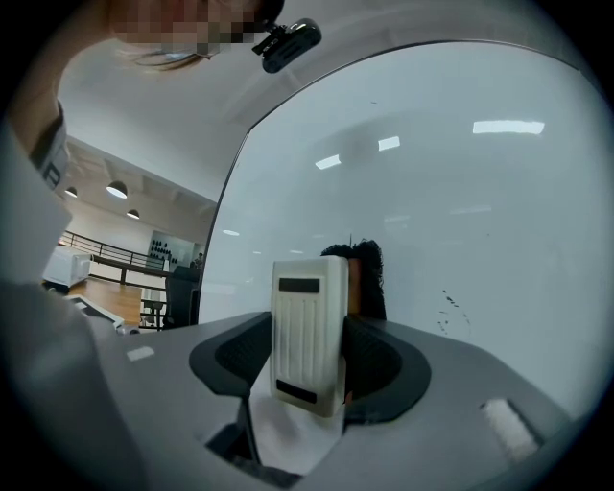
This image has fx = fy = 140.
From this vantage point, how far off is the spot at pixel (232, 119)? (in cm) 196.2 centimetres
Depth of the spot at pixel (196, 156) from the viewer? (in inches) 79.8 inches
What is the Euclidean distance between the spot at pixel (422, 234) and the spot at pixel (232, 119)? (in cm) 327.2 centimetres
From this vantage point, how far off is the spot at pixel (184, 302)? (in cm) 117.3 centimetres
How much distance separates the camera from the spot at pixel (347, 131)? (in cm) 14.8 centimetres
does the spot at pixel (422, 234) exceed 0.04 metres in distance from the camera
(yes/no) yes
